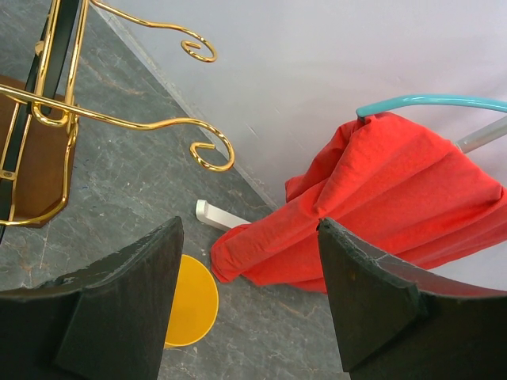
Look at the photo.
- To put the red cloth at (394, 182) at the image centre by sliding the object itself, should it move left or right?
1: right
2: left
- 2
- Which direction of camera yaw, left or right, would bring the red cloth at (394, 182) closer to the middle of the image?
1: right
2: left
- 1
